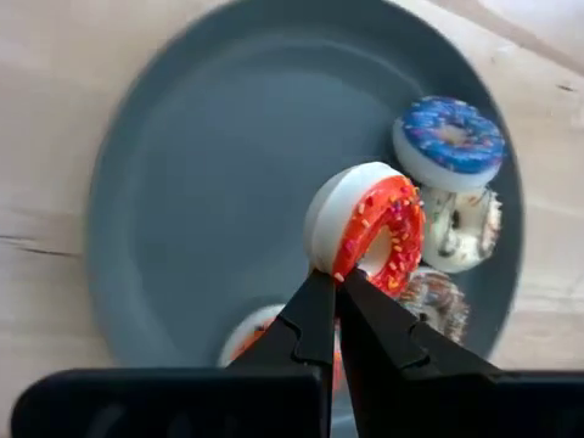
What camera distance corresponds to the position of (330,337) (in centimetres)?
6.6

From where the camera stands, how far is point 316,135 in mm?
176

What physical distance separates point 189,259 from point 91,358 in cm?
5.1

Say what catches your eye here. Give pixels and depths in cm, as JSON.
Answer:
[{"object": "grey plate", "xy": [194, 183], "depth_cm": 15.7}, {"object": "red donut", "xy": [370, 229], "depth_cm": 10.3}]

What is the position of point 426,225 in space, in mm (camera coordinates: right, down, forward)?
(63, 3, 183)

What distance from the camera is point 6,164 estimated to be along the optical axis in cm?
14.0

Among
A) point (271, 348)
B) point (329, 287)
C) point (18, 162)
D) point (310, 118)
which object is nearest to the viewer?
point (271, 348)

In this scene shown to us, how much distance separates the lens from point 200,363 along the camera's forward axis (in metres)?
0.16

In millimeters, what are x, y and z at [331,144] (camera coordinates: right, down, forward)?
(18, -34, 179)

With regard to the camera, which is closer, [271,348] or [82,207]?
[271,348]

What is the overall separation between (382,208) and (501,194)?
126mm

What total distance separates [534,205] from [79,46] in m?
0.25

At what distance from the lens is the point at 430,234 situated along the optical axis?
18.3cm

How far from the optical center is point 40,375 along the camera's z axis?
0.14 meters

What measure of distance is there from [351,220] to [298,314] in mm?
33

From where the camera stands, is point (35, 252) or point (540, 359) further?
point (540, 359)

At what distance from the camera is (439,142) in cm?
17.1

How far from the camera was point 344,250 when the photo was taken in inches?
3.85
